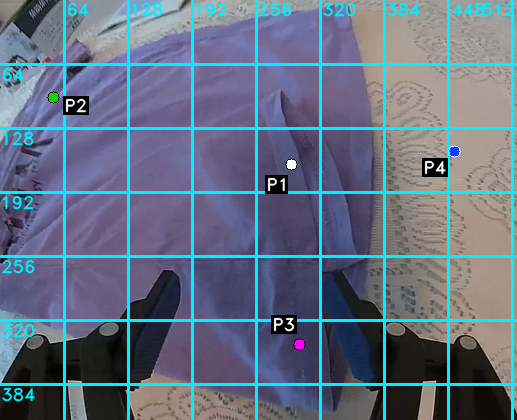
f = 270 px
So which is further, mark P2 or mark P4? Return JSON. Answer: {"result": "mark P2"}
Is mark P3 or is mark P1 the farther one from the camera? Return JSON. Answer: {"result": "mark P1"}
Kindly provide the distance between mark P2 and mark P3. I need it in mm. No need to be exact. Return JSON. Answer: {"result_mm": 416}
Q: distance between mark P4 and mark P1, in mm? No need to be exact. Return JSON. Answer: {"result_mm": 111}
